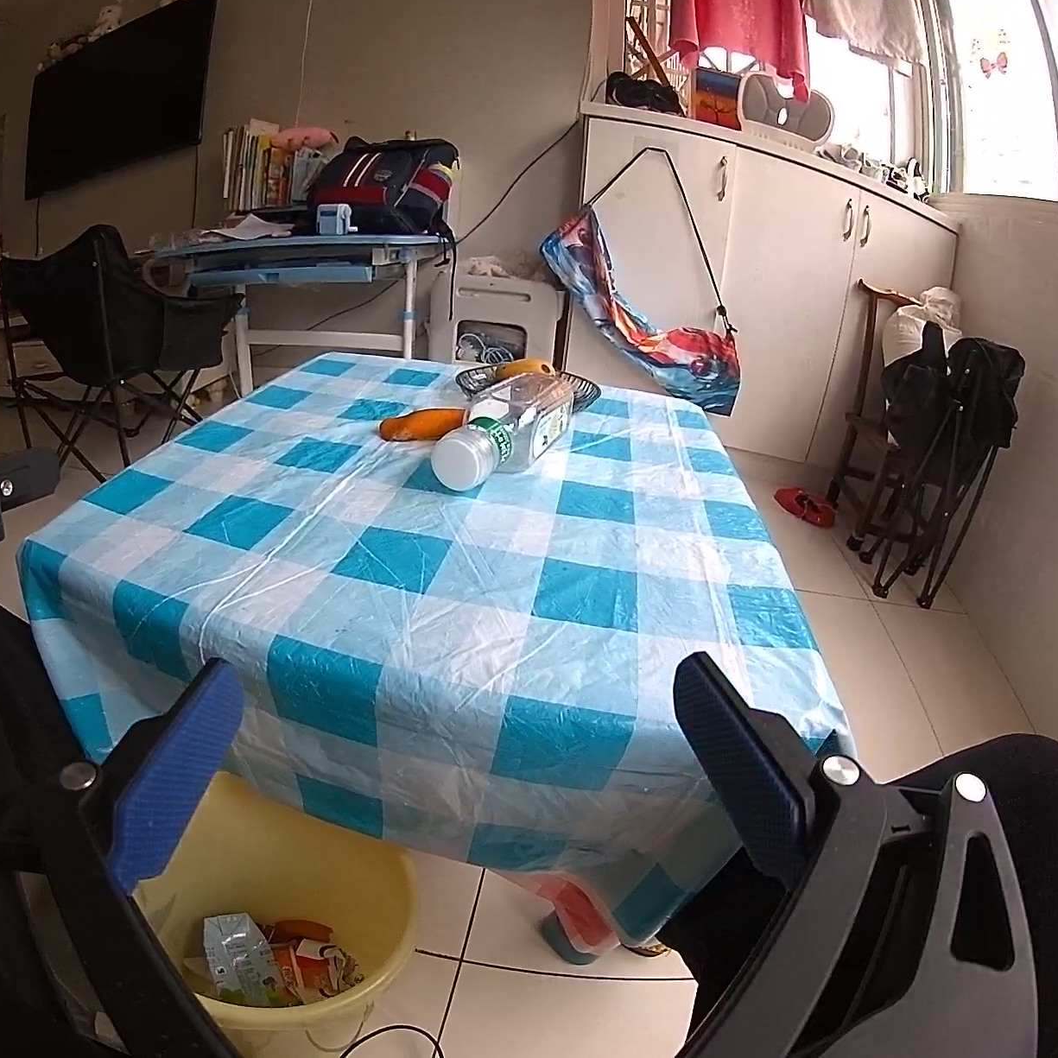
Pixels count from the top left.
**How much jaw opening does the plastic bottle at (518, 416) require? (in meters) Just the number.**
0.065

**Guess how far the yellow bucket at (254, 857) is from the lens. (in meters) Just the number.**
0.363

